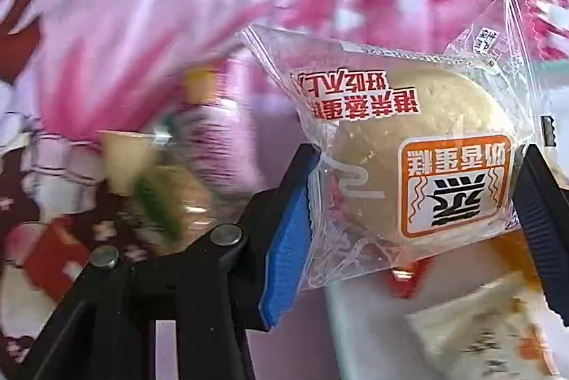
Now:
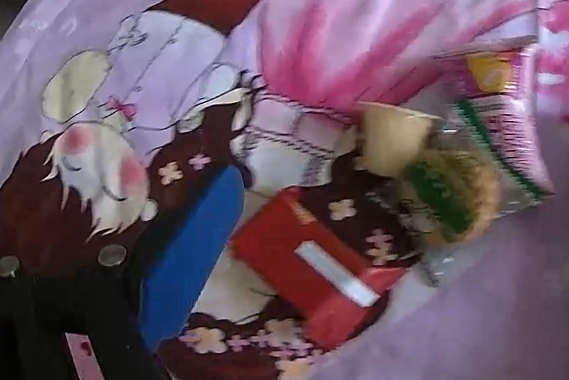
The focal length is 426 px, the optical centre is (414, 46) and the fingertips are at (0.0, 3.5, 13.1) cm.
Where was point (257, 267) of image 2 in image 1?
[47, 289]
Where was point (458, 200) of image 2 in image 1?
[167, 212]
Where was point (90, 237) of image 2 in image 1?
out of view
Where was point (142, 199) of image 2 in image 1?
out of view
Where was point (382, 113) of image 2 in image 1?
[111, 139]
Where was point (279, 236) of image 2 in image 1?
[52, 260]
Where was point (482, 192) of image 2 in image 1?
[186, 202]
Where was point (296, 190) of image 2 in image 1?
[64, 217]
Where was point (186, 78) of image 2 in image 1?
out of view
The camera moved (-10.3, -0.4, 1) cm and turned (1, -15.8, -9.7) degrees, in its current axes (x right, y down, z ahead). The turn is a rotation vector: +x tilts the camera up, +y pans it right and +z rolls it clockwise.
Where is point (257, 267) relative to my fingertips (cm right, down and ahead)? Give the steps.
In image 1: (47, 289)
Lens distortion: too large to triangulate
Depth by eye ≈ 17.3 cm
Right of the camera ≈ -7.5 cm
Down from the camera ≈ 10.5 cm
From the fingertips = (right, down, depth) - fingertips = (-7.5, 10.5, 17.3) - (0.0, 3.5, 13.1) = (-7.5, 7.0, 4.2) cm
Would the fingertips close on that exact spot? no
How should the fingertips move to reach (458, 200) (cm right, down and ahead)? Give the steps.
In image 1: (167, 212)
Lens distortion: too large to triangulate
Depth by eye ≈ 18.8 cm
Right of the camera ≈ 2.0 cm
Down from the camera ≈ 7.2 cm
From the fingertips = (right, down, depth) - fingertips = (2.0, 7.2, 18.8) - (0.0, 3.5, 13.1) = (2.0, 3.7, 5.7) cm
Would the fingertips close on that exact spot? no
